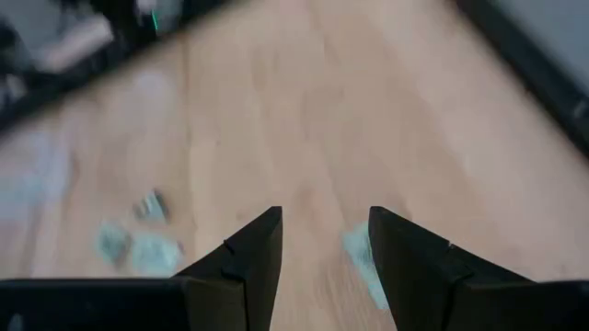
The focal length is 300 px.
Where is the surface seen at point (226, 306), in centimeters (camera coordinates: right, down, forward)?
(-1.1, 2.3, 4.8)

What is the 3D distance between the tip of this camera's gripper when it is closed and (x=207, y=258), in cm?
5.2

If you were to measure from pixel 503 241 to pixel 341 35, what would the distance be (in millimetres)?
242

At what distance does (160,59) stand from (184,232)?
276mm

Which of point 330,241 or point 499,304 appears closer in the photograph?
point 499,304

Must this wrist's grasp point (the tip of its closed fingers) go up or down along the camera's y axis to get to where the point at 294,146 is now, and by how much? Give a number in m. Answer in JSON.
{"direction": "up", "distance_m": 0.037}

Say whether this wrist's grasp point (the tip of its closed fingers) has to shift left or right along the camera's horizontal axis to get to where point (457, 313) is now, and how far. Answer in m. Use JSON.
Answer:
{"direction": "right", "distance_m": 0.020}

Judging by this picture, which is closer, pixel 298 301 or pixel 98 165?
pixel 298 301

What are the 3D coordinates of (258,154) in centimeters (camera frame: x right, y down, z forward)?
(-3.7, -1.2, 29.4)

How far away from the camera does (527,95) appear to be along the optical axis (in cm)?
22.0

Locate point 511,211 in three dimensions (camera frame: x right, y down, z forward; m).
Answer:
(0.142, 0.030, 0.194)

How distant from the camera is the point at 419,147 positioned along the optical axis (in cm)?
23.5

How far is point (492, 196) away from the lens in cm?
20.2

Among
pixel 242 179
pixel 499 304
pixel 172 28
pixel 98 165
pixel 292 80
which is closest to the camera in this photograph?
pixel 499 304

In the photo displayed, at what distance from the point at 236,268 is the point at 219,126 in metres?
0.284

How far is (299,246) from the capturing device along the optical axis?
240 mm

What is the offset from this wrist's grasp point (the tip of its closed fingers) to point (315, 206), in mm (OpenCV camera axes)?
(6, 15, 140)

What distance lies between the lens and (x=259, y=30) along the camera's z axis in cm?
37.0

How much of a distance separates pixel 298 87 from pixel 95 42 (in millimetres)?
409

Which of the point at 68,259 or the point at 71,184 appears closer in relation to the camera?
the point at 68,259

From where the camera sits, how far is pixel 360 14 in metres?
0.318

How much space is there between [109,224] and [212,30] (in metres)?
0.281

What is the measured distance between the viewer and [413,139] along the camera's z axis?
240 mm

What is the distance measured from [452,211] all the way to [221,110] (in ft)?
0.829

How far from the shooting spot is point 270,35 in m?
0.360

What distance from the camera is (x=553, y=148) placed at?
20.0 cm

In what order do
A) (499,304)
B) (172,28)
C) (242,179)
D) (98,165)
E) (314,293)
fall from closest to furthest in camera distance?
(499,304) < (314,293) < (242,179) < (98,165) < (172,28)
